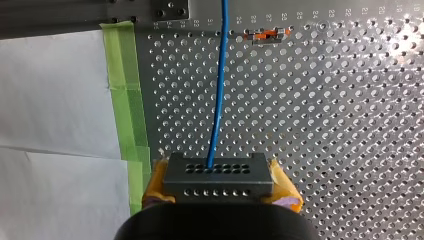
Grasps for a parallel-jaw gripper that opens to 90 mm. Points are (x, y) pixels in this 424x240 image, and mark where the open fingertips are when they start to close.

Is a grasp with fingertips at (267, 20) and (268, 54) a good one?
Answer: Yes

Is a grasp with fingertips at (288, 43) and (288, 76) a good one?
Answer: No

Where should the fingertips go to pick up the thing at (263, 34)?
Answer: [[268, 20], [270, 54]]

